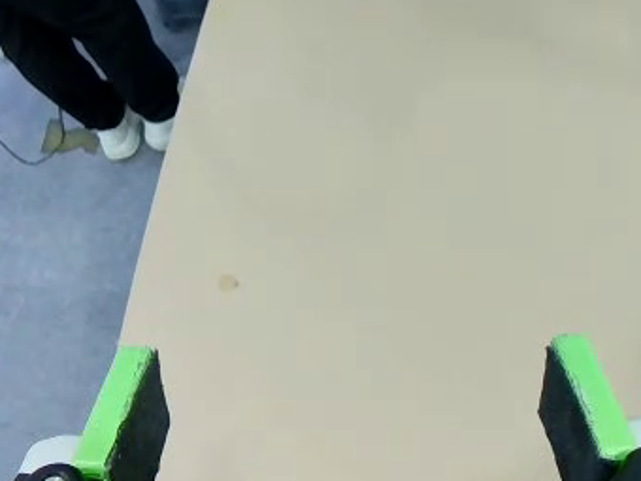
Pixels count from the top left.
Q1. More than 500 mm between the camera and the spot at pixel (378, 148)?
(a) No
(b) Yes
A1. b

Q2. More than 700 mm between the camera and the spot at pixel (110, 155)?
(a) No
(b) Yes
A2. b

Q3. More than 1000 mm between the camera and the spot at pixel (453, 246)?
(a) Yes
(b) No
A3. b

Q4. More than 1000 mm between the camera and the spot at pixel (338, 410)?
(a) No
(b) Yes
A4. a

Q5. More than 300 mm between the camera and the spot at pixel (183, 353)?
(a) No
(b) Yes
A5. b

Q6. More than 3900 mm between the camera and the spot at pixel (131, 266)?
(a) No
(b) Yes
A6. a

